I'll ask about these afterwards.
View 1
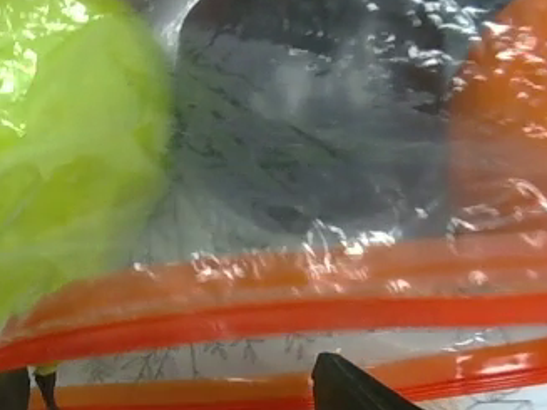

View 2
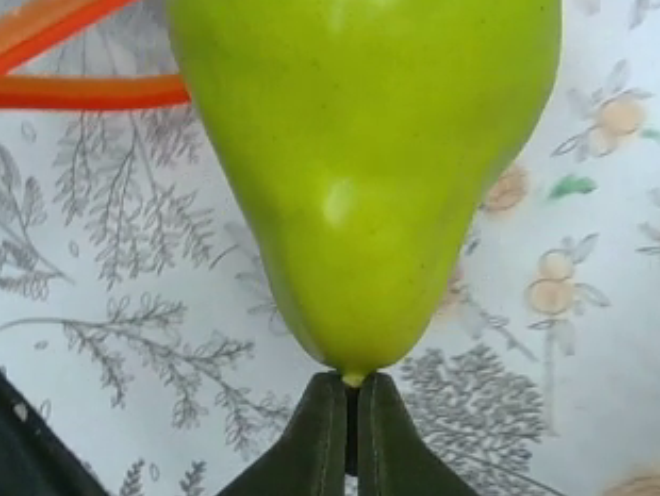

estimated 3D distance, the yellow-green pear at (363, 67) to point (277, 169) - 2.2cm
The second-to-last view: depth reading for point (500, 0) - 15.4cm
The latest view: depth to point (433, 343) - 25.3cm
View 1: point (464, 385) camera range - 16.9cm
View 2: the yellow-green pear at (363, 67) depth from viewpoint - 12.8cm
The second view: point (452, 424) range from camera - 24.6cm
